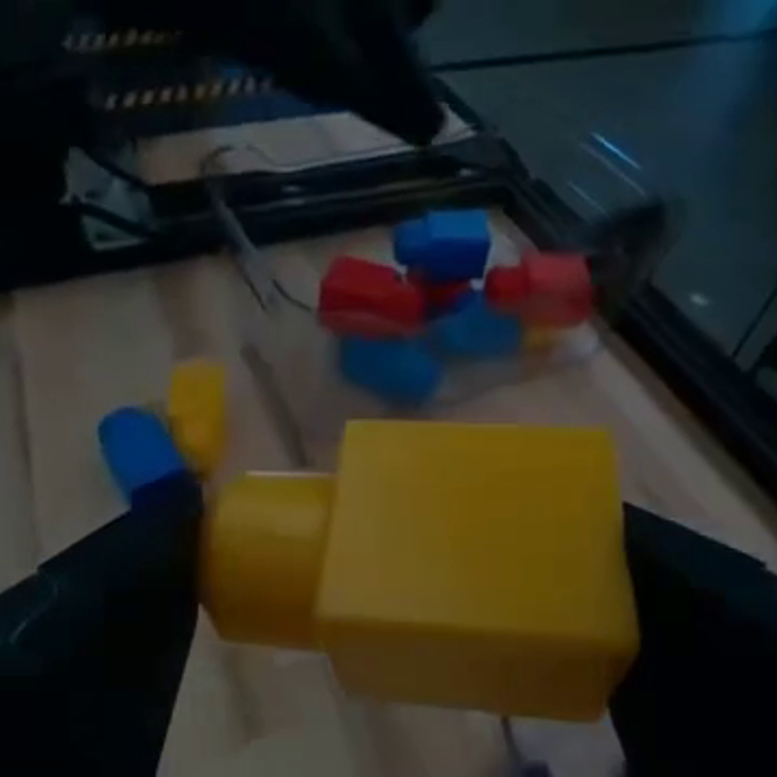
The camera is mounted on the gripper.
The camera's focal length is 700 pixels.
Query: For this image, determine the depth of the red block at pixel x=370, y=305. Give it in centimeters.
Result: 40.8 cm
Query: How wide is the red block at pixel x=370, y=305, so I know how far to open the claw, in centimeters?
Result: 4.3 cm
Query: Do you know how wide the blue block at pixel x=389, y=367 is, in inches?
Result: 1.5 in
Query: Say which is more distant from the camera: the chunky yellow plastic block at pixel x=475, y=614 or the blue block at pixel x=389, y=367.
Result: the blue block
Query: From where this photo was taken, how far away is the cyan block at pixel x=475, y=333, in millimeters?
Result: 439 mm
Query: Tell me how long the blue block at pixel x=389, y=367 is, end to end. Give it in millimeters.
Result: 62 mm
